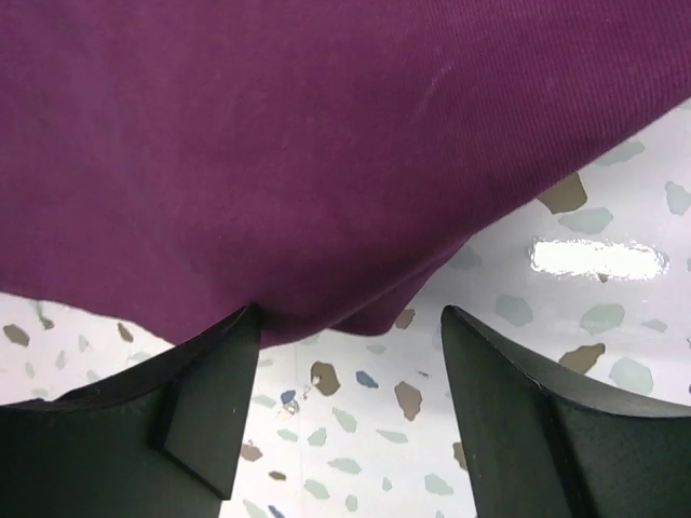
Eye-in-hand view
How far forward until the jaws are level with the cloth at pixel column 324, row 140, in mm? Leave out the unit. 10
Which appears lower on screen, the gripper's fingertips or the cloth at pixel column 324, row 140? the gripper's fingertips
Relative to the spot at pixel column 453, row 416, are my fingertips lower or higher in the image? higher
